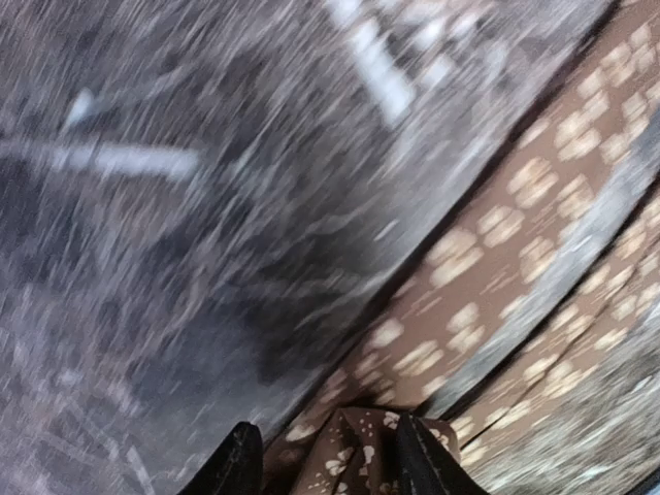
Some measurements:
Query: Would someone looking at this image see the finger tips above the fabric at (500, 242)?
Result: no
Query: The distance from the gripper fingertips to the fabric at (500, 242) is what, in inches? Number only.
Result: 2.9
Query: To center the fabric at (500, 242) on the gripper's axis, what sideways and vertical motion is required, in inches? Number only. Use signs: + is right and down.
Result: (2.0, -2.0)
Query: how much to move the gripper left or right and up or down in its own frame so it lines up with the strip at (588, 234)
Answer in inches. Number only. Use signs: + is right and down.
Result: (3.4, -2.1)
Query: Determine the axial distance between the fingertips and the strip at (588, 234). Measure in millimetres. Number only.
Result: 26
